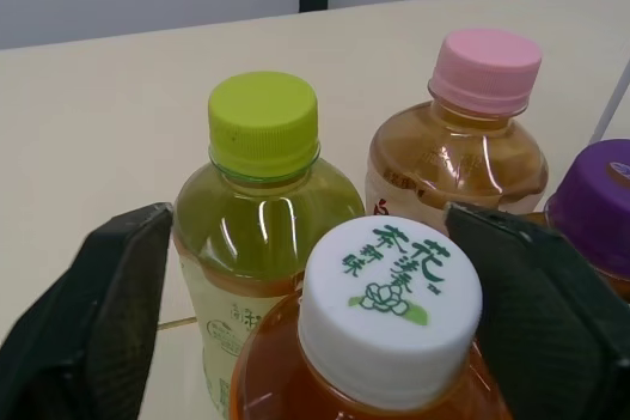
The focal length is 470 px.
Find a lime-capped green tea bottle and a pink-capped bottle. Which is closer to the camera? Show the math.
Lime-capped green tea bottle: at (261, 184), depth ≈ 12.8 cm
Pink-capped bottle: at (471, 126), depth ≈ 15.4 cm
Comparison: 12.8 < 15.4
Closer to the camera: lime-capped green tea bottle
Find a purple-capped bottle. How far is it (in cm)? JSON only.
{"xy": [611, 196], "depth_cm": 10.6}
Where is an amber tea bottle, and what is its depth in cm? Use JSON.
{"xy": [389, 299], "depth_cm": 7.0}
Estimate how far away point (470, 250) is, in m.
0.091
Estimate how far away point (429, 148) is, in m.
0.160
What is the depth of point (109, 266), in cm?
6.9
